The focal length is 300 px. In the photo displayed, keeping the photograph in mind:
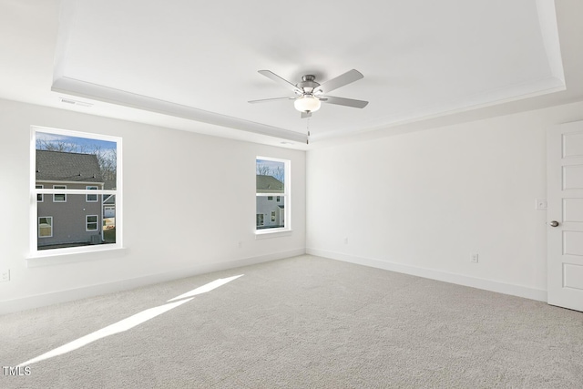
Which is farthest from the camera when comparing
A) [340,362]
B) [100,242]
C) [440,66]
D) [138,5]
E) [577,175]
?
[100,242]

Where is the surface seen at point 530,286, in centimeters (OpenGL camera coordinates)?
(295, -114, -367)

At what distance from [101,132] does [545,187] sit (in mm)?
5559

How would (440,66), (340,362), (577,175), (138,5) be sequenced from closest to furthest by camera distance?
(138,5), (340,362), (440,66), (577,175)

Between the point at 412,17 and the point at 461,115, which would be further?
the point at 461,115

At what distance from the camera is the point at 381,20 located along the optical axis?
2.04 meters

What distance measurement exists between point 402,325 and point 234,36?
295cm

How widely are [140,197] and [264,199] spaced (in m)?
2.38

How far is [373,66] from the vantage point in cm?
272

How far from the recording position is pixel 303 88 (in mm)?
2910

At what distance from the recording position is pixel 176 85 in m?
3.15

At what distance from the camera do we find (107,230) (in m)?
4.00

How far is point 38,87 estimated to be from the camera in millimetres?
2844

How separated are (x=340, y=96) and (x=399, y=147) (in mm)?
1960

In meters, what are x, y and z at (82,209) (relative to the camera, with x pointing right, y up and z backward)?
(-2.68, -0.20, -3.80)

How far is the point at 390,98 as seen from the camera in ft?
11.8

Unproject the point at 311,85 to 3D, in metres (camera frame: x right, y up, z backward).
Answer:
(0.20, 1.06, -2.88)

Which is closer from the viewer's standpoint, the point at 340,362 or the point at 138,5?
the point at 138,5

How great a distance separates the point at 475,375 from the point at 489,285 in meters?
2.36

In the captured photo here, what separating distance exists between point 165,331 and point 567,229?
14.4ft

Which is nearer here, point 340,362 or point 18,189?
point 340,362

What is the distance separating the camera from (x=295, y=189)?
6367 mm

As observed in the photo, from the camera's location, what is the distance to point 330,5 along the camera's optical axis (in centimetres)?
189
